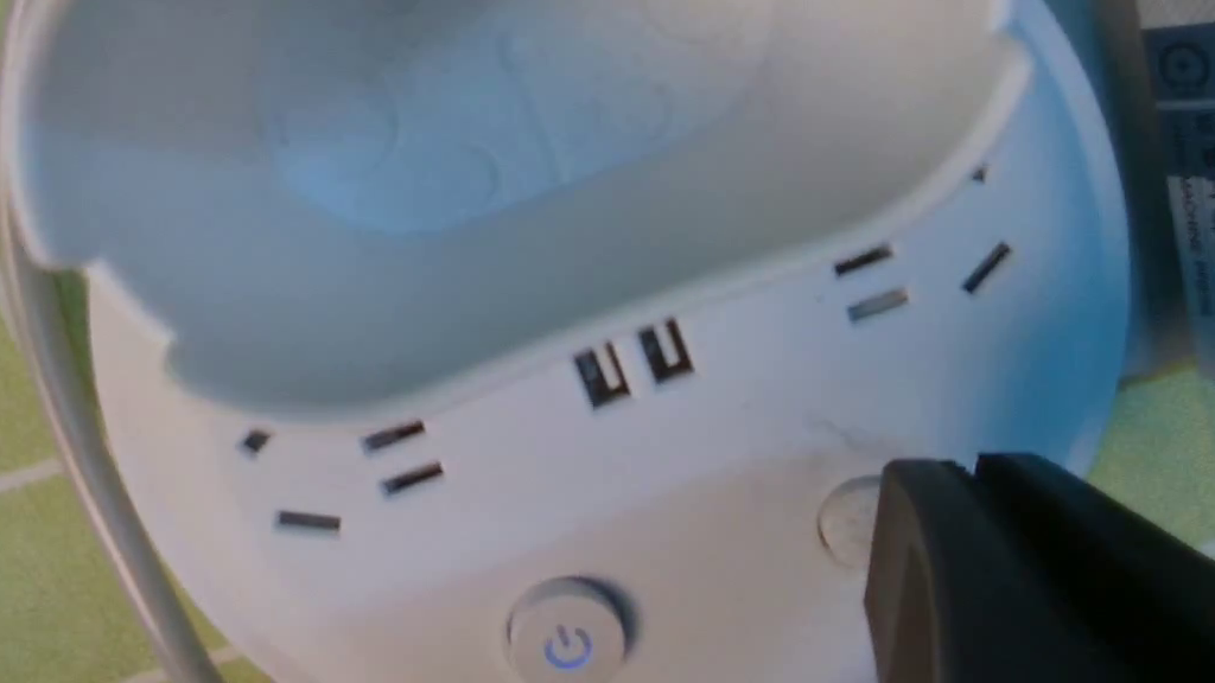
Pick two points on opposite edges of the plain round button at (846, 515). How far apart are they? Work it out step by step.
True span ≈ 1.2 cm
Endpoints: (839, 565), (852, 479)
Span in pixels = sqrt((852 - 839)^2 + (565 - 479)^2) = 87 px
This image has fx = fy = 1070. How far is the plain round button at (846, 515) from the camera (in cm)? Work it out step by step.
Depth = focal length * true span / span in pixels = 1070 * 1.2 / 87 = 14.8 cm
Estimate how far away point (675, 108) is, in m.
0.13
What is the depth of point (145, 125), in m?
0.09
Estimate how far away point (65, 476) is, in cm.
16.6
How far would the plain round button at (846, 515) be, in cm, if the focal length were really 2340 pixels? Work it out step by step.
Depth = focal length * true span / span in pixels = 2340 * 1.2 / 87 = 32.3 cm
